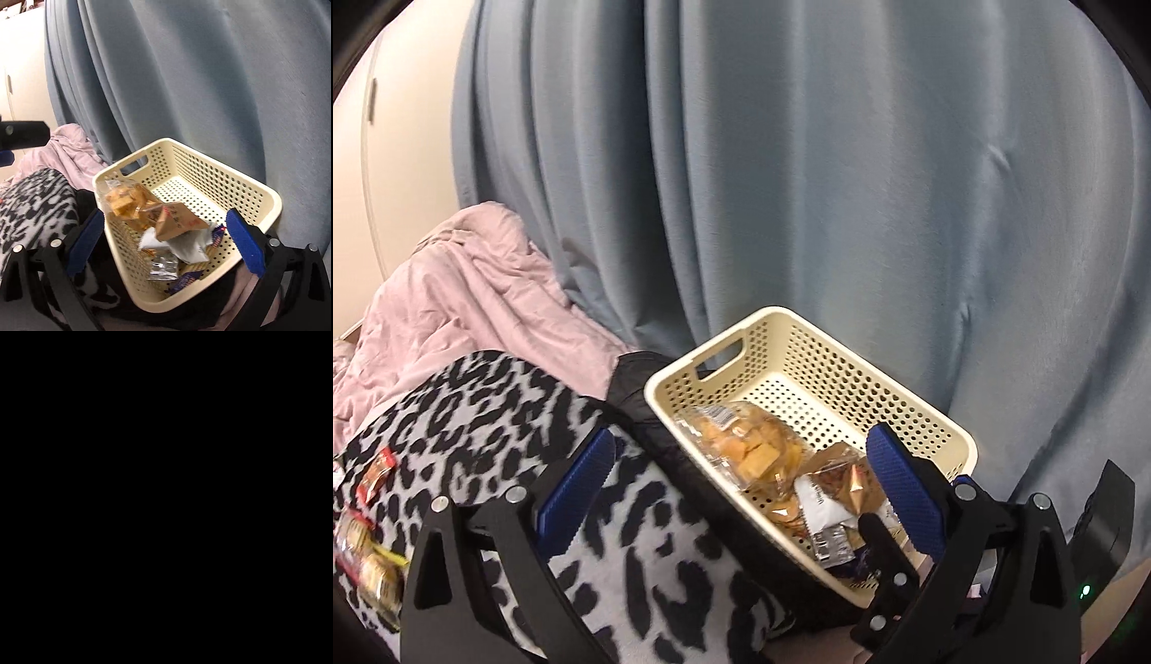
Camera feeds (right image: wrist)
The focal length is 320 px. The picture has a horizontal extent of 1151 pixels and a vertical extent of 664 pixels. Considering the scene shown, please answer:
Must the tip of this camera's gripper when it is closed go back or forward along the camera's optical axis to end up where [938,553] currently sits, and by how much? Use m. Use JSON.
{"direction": "back", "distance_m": 0.079}

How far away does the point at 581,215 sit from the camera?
44.5 cm

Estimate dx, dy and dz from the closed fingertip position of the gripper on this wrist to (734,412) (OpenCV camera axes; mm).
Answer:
(-5, 30, 136)

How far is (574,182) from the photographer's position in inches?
16.00

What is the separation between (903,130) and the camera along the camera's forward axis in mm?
175

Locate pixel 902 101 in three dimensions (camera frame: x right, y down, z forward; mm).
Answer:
(121, -177, 163)

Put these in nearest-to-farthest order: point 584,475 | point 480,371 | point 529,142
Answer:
point 584,475, point 480,371, point 529,142

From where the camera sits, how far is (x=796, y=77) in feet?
0.746

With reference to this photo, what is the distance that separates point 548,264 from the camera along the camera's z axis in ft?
2.231

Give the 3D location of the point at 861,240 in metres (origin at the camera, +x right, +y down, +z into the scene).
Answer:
(0.108, -0.086, 0.258)

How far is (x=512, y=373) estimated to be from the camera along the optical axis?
0.809ft

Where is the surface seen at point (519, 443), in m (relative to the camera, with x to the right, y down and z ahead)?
(-0.173, 0.083, 0.192)

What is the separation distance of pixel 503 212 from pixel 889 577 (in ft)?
3.730

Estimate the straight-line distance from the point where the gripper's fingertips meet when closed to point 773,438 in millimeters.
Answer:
137

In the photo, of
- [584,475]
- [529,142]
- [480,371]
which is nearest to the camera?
[584,475]

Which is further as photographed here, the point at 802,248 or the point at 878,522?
the point at 802,248

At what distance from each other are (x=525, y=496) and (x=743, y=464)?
192 millimetres

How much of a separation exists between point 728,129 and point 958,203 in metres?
0.216

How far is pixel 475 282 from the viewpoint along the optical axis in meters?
0.545

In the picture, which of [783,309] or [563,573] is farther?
[783,309]

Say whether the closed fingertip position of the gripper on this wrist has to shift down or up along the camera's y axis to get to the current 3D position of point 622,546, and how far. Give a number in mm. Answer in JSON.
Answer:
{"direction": "down", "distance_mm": 93}

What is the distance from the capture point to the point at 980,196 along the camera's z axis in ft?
0.634

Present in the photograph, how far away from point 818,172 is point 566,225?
1.414 ft

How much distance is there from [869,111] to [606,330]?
56.5 cm

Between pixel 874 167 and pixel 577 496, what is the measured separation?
0.899ft

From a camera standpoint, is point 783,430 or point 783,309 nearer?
point 783,430

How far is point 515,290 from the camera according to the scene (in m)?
0.589
